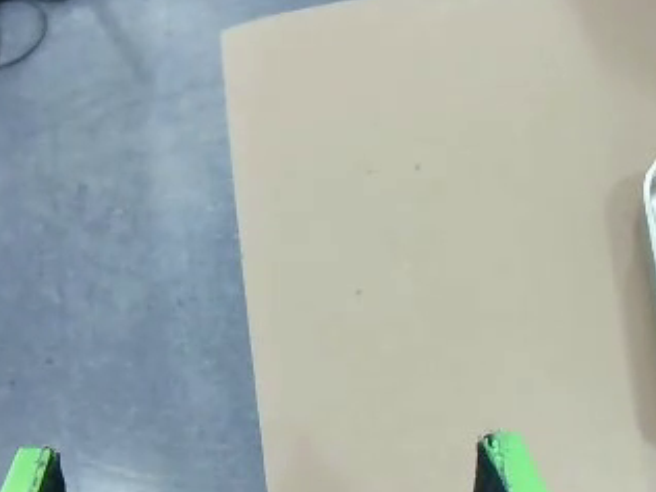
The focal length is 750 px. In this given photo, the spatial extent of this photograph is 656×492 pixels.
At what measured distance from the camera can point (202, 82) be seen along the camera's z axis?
5.045ft

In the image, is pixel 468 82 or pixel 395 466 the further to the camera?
pixel 468 82

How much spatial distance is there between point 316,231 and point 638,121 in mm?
239

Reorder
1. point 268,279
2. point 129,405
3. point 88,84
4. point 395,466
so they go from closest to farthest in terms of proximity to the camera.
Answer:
point 395,466
point 268,279
point 129,405
point 88,84

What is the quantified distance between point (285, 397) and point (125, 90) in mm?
1234

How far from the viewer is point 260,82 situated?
546 mm

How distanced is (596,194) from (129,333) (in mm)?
1115

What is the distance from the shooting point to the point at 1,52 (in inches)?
65.43

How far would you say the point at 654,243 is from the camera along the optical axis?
1.421 feet

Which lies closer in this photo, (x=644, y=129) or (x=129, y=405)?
(x=644, y=129)

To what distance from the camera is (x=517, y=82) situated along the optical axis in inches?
20.27

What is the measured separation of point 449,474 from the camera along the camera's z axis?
0.460 meters

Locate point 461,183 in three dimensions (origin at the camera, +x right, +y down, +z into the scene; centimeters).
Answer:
(9.1, -4.2, 50.4)

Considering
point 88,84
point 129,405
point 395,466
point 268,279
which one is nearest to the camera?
point 395,466

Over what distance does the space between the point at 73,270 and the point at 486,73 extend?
1164mm

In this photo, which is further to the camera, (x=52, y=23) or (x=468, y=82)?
(x=52, y=23)

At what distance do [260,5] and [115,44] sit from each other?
13.38 inches

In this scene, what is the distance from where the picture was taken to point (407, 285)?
0.493m

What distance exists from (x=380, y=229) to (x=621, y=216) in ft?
0.537

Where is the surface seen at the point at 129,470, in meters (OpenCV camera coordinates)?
(-0.375, 0.425, 1.355)

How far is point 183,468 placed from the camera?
1340 mm

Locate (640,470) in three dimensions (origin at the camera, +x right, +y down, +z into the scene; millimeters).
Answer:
(200, 143, 441)

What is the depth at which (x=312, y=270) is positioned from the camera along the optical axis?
506mm
